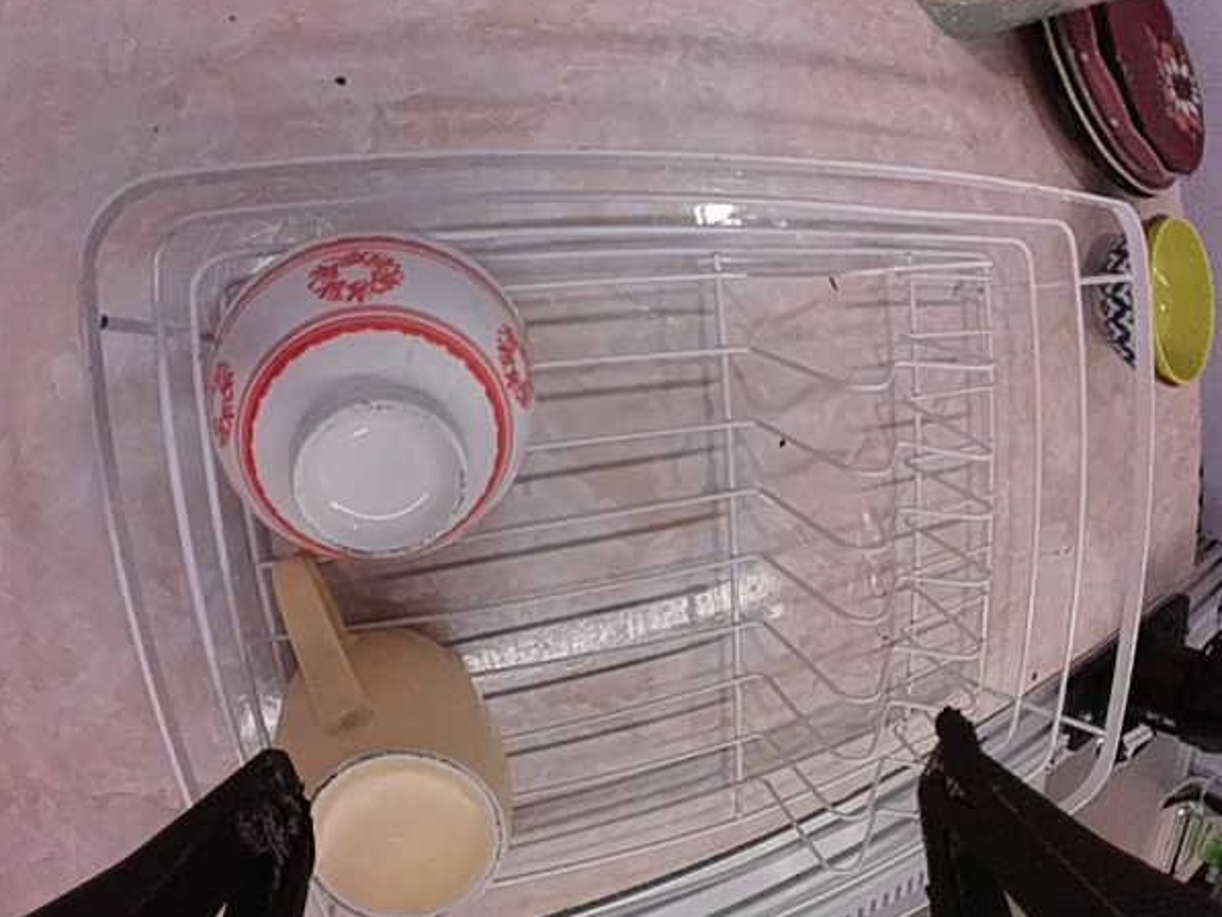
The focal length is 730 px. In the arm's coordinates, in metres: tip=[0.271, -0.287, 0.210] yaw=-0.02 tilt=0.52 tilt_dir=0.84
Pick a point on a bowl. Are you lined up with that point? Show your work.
Bowl: pixel (369, 379)
Spot straight below the gripper: (428, 531)
Offset right in the image ≈ -0.025 m
Offset up in the image ≈ 0.061 m
Image right, in the arm's axes = (cos(yaw), sin(yaw)) = (cos(-0.02), sin(-0.02)) = (1.000, -0.020)
Image up, in the arm's axes = (-sin(yaw), cos(yaw)) = (0.020, 1.000)
Move = offset right × image right + offset up × image up = -0.025 × (1.000, -0.020) + 0.061 × (0.020, 1.000) = (-0.024, 0.061) m
Goal = tip + move = (0.271, -0.287) + (-0.024, 0.061) = (0.247, -0.226) m
Length of the move = √((-0.024)² + 0.061²) = 0.066 m
Lined up (within 0.02 m)? 0.066 ≥ 0.02, so no
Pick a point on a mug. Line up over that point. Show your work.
Mug: pixel (387, 733)
Spot straight below the gripper: (428, 531)
Offset right in the image ≈ -0.028 m
Offset up in the image ≈ -0.032 m
Image right, in the arm's axes = (cos(yaw), sin(yaw)) = (cos(-0.02), sin(-0.02)) = (1.000, -0.020)
Image up, in the arm's axes = (-sin(yaw), cos(yaw)) = (0.020, 1.000)
Move = offset right × image right + offset up × image up = -0.028 × (1.000, -0.020) + (-0.032) × (0.020, 1.000) = (-0.029, -0.031) m
Goal = tip + move = (0.271, -0.287) + (-0.029, -0.031) = (0.242, -0.318) m
Length of the move = √((-0.029)² + (-0.031)²) = 0.042 m
Lined up to begin with (within 0.02 m)? 0.042 ≥ 0.02, so no
